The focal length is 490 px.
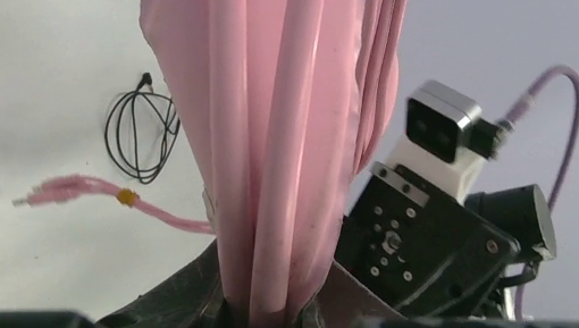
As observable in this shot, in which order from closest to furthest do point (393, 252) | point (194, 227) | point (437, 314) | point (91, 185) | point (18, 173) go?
1. point (437, 314)
2. point (393, 252)
3. point (18, 173)
4. point (91, 185)
5. point (194, 227)

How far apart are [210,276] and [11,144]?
359 millimetres

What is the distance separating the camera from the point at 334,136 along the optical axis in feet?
0.270

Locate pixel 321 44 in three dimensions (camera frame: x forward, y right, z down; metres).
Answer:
(0.081, 0.005, -0.020)

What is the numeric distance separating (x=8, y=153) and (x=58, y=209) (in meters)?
0.074

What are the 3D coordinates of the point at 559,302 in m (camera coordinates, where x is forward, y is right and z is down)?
(0.897, 0.499, 0.257)

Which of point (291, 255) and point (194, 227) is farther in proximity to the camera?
point (194, 227)

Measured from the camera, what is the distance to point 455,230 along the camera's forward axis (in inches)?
11.73

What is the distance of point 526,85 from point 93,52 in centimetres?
69.2

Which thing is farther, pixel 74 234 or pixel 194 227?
pixel 194 227

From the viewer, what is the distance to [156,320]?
0.072m

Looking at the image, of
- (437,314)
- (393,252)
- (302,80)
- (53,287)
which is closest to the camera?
(302,80)

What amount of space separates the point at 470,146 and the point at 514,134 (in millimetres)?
616

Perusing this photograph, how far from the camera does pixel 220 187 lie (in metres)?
0.081

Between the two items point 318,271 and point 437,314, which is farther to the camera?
point 437,314

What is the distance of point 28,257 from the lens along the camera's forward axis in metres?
0.407

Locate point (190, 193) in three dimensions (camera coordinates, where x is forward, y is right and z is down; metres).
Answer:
(0.685, -0.138, 0.041)

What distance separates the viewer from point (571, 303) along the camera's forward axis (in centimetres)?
89.2

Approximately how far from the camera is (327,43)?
8.2cm

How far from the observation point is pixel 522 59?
2.716 feet

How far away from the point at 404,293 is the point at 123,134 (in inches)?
13.98

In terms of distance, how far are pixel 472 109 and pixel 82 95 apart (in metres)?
0.350

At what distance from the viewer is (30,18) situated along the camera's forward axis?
1.321 ft
